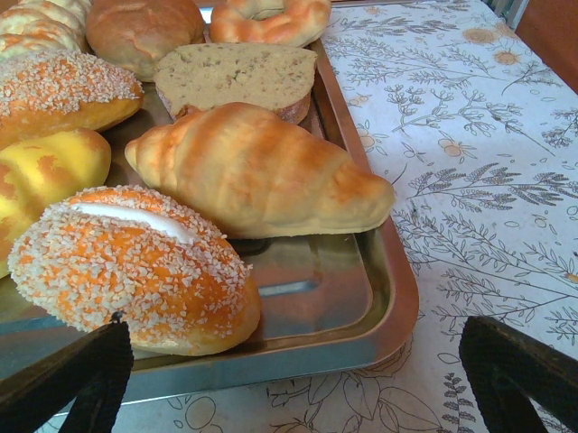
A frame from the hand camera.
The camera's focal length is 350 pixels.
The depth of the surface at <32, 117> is 7.8 in.
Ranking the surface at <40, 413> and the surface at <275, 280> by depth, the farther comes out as the surface at <275, 280>.
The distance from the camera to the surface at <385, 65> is 11.4 in.
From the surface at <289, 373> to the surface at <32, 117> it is 7.7 in.
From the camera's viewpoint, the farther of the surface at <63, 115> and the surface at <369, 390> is the surface at <63, 115>.
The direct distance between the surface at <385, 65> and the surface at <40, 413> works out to 12.1 in.
